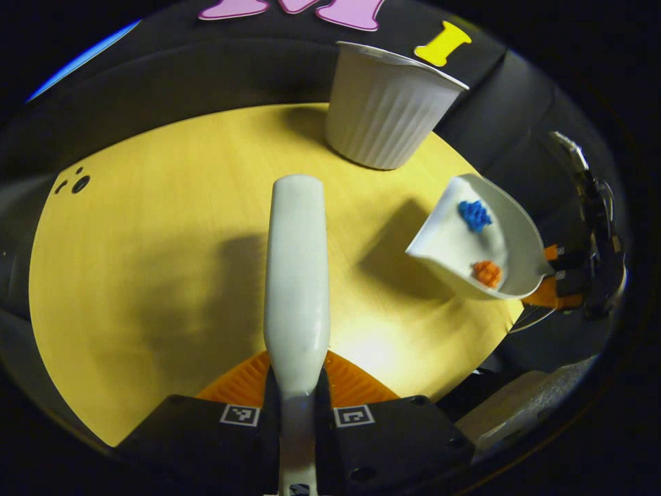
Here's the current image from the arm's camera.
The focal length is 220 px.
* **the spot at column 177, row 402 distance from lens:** 5.2 cm
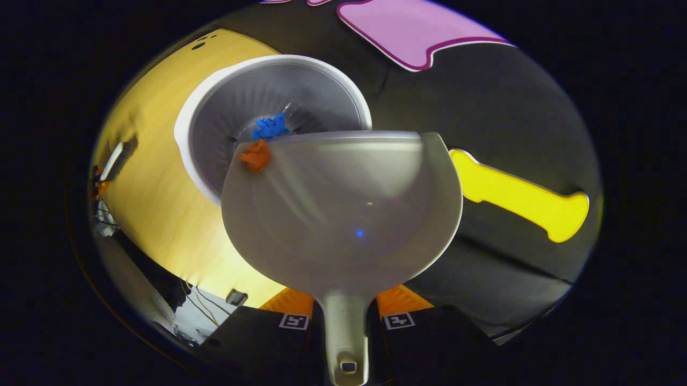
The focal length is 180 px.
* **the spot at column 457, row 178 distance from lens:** 12.7 cm
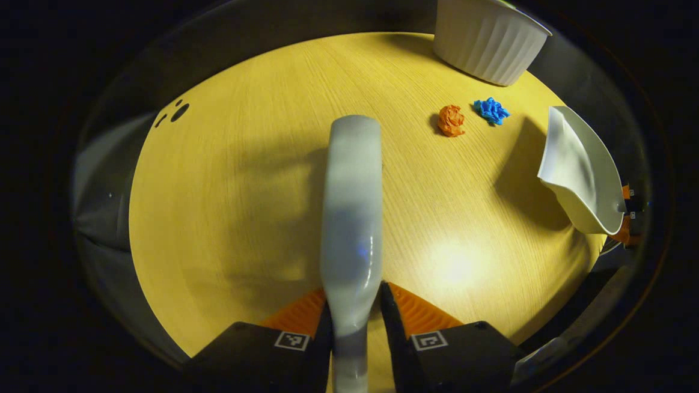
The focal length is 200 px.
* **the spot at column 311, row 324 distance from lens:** 8.2 cm
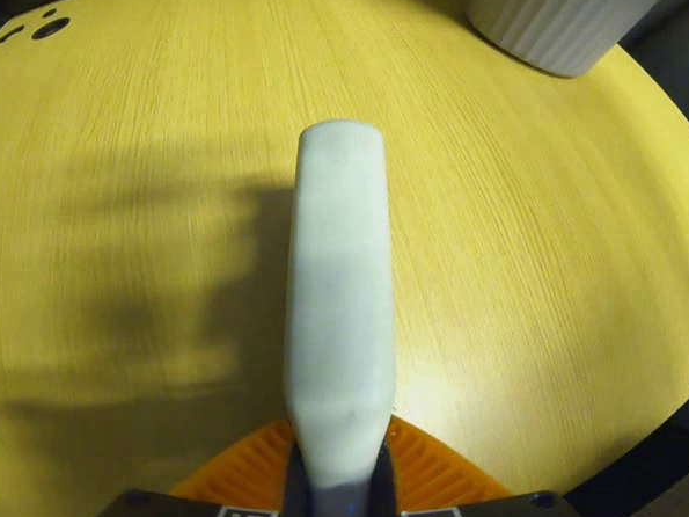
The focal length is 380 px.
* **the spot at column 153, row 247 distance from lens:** 18.8 cm
